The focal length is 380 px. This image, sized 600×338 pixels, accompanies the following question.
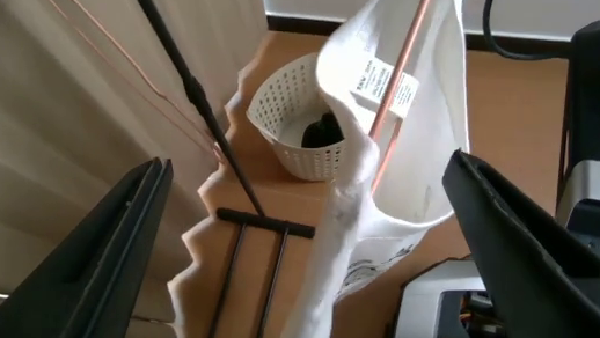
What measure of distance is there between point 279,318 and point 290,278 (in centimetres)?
14.1

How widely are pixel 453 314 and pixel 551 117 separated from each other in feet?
2.924

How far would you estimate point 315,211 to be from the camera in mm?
1416

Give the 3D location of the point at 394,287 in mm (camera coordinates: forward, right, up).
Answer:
(1265, 313, -396)

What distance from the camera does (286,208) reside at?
143.8 cm

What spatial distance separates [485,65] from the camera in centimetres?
162.6

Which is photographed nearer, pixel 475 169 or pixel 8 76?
pixel 475 169

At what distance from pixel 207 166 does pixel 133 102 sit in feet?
1.736

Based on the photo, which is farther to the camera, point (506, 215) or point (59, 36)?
point (59, 36)

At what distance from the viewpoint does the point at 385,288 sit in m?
1.267

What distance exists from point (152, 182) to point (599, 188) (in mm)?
494

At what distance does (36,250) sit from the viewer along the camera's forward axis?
27.68 inches

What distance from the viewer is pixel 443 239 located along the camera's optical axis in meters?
1.321

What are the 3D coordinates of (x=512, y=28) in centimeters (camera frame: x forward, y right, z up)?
(155.7, 83.8, 55.6)

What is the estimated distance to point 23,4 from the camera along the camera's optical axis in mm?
614

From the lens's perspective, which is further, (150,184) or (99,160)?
(99,160)

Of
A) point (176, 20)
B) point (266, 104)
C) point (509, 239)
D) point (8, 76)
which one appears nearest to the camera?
point (509, 239)

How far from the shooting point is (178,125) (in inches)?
47.15

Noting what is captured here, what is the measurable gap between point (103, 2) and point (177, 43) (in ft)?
1.081

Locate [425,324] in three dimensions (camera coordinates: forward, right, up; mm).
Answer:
(1025, 339, -423)

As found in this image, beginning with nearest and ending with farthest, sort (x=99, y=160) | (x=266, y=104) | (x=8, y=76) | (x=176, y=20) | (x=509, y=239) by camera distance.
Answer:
(x=509, y=239) < (x=8, y=76) < (x=99, y=160) < (x=176, y=20) < (x=266, y=104)

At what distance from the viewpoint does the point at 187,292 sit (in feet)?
4.406

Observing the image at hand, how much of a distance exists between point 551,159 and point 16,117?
1.597m
